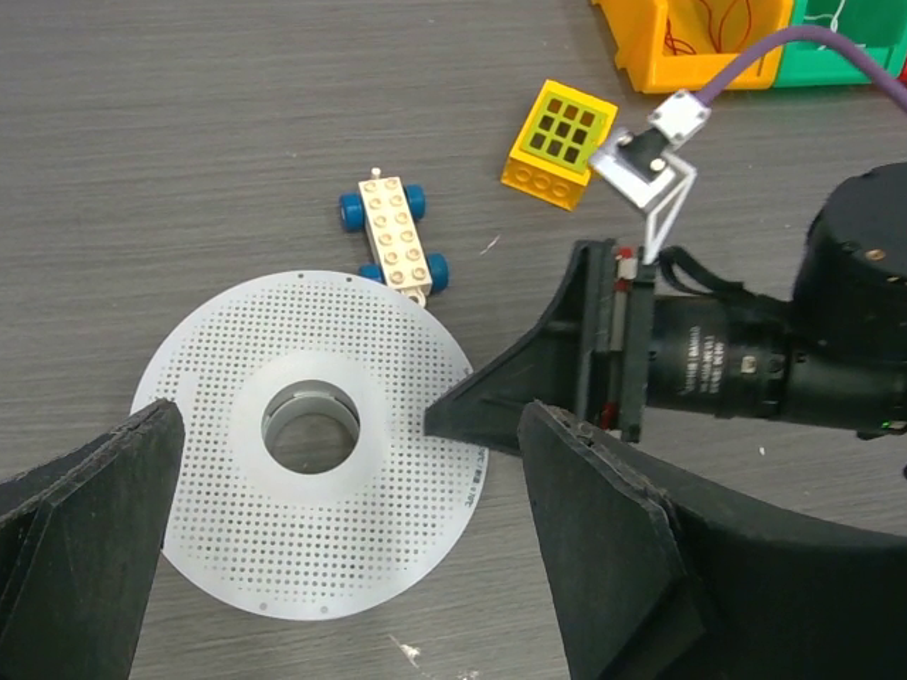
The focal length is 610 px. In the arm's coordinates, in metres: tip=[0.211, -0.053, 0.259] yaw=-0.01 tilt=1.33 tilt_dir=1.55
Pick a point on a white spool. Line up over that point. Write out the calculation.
White spool: at (303, 546)
Spot straight below the gripper: (342, 535)
Offset right in the image ~ -0.020 m
Offset up in the image ~ -0.005 m
Image right, in the arm's axes = (cos(yaw), sin(yaw)) = (cos(-0.01), sin(-0.01)) = (1.000, -0.010)
Image up, in the arm's axes = (-sin(yaw), cos(yaw)) = (0.010, 1.000)
Move = offset right * image right + offset up * image up = -0.020 * (1.000, -0.010) + (-0.005) * (0.010, 1.000) = (-0.020, -0.005) m
Target = tip + move = (0.211, -0.053) + (-0.020, -0.005) = (0.191, -0.058) m
Distance to move = sqrt((-0.020)**2 + (-0.005)**2) = 0.021 m
Lined up already (within 0.02 m)? 0.021 >= 0.02, so no
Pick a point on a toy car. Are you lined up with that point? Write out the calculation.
Toy car: at (383, 208)
Spot straight below the gripper: (342, 535)
Offset right in the image ~ 0.026 m
Offset up in the image ~ 0.237 m
Image right, in the arm's axes = (cos(yaw), sin(yaw)) = (cos(-0.01), sin(-0.01)) = (1.000, -0.010)
Image up, in the arm's axes = (-sin(yaw), cos(yaw)) = (0.010, 1.000)
Move = offset right * image right + offset up * image up = 0.026 * (1.000, -0.010) + 0.237 * (0.010, 1.000) = (0.028, 0.237) m
Target = tip + move = (0.211, -0.053) + (0.028, 0.237) = (0.239, 0.184) m
Distance to move = sqrt(0.028**2 + 0.237**2) = 0.239 m
Lined up (within 0.02 m)? 0.239 >= 0.02, so no
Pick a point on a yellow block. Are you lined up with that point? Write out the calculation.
Yellow block: at (570, 119)
Spot straight below the gripper: (342, 535)
Offset right in the image ~ 0.178 m
Offset up in the image ~ 0.330 m
Image right, in the arm's axes = (cos(yaw), sin(yaw)) = (cos(-0.01), sin(-0.01)) = (1.000, -0.010)
Image up, in the arm's axes = (-sin(yaw), cos(yaw)) = (0.010, 1.000)
Move = offset right * image right + offset up * image up = 0.178 * (1.000, -0.010) + 0.330 * (0.010, 1.000) = (0.181, 0.328) m
Target = tip + move = (0.211, -0.053) + (0.181, 0.328) = (0.392, 0.275) m
Distance to move = sqrt(0.181**2 + 0.328**2) = 0.375 m
Lined up (within 0.02 m)? 0.375 >= 0.02, so no
